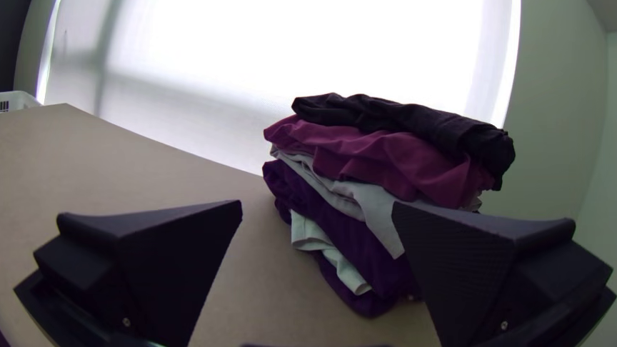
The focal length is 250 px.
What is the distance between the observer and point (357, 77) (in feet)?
1.895

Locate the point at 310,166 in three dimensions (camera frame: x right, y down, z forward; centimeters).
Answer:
(0.3, -1.0, 33.3)

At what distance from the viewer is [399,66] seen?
1.844ft

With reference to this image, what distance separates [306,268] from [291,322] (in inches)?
3.70

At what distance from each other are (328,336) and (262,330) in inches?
2.55

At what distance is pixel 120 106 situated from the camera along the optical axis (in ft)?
2.028

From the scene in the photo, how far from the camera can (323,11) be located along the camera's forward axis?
0.524 m

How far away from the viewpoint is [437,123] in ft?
0.712

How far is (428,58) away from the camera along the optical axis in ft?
1.802

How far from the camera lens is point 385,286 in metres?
0.231

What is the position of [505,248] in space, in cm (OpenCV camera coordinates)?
(4.4, 1.9, 4.0)

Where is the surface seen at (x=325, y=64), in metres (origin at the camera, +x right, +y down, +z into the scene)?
(0.043, -0.271, 0.570)

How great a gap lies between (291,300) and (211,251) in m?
0.196

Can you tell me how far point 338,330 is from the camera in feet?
0.703

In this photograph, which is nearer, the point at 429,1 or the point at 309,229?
the point at 309,229

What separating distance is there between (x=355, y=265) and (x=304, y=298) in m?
0.070

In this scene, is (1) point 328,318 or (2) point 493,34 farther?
(2) point 493,34

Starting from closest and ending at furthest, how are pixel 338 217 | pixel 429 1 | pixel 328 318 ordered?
pixel 328 318 < pixel 338 217 < pixel 429 1

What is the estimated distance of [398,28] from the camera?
1.728ft

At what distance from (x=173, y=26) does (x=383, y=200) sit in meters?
0.718

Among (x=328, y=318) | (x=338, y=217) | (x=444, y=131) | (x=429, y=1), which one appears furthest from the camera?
(x=429, y=1)

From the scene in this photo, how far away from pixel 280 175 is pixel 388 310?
0.844 ft

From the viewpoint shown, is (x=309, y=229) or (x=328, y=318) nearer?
(x=328, y=318)
